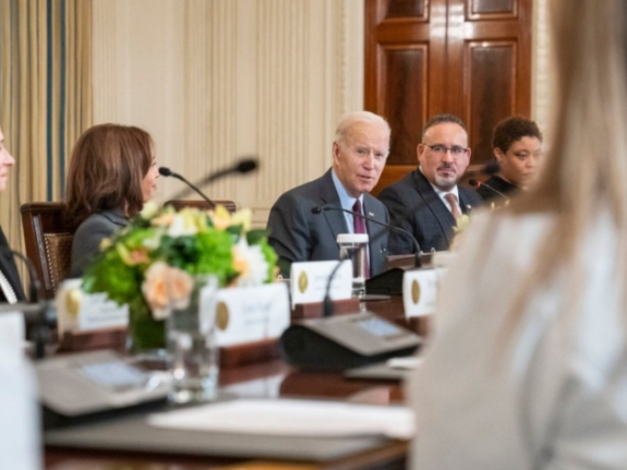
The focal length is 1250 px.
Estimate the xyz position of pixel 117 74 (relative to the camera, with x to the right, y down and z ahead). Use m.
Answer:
(-1.21, -0.99, 7.66)

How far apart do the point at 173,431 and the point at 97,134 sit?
9.91 ft

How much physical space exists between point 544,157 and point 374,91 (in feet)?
21.5

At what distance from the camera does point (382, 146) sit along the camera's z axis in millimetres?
5336

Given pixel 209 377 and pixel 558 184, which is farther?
pixel 209 377

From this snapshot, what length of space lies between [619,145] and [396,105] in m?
6.64

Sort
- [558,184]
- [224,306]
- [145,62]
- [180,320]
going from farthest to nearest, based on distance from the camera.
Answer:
1. [145,62]
2. [224,306]
3. [180,320]
4. [558,184]

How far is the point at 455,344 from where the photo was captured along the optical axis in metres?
1.25

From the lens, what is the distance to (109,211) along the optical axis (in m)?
4.32

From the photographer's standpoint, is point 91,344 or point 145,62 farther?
point 145,62

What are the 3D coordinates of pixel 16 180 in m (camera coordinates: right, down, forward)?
(-1.62, -0.30, 6.79)

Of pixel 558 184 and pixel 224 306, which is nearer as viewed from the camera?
pixel 558 184

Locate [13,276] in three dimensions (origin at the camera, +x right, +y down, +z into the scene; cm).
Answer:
(-86, 12, 355)

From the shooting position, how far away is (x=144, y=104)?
308 inches

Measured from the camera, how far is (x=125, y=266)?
2.19 meters

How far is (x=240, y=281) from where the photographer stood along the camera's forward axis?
7.57ft

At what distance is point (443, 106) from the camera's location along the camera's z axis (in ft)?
25.5

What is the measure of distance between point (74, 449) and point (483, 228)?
534 mm

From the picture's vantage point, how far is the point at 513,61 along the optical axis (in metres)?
7.64

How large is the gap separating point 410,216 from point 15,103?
2451mm

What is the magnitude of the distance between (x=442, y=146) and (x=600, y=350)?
4.80 meters

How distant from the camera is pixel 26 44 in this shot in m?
6.79

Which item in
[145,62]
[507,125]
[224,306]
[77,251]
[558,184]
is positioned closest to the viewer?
[558,184]
